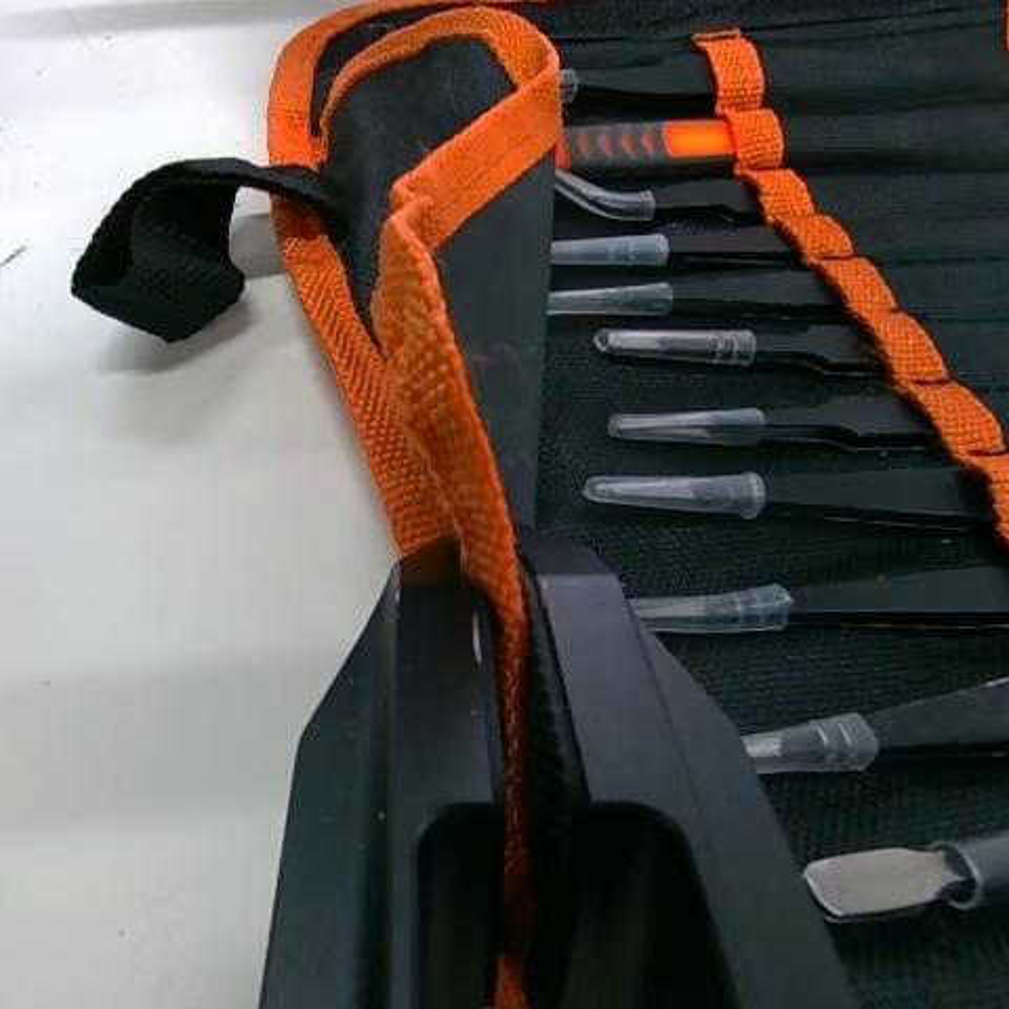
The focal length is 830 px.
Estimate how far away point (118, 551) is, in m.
0.11
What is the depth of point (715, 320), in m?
0.14
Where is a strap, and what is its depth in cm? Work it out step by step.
Pixel: (158, 272)
Endpoints: (148, 175), (243, 289)
Apparent size = √((243 − 148)² + (289 − 175)²) = 148 px
True size ≈ 2.3 cm
Depth = focal length × true size / apparent size = 830 × 2.3 / 148 = 12.9 cm
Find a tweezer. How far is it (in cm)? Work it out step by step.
Pixel: (938, 499)
Endpoints: (585, 498), (986, 498)
Apparent size = 986 − 585 = 401 px
True size ≈ 6.0 cm
Depth = focal length × true size / apparent size = 830 × 6.0 / 401 = 12.4 cm
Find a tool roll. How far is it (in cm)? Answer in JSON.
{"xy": [839, 167], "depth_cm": 16.5}
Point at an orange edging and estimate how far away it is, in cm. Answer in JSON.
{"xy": [972, 431], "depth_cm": 12.6}
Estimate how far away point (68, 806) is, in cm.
9.6
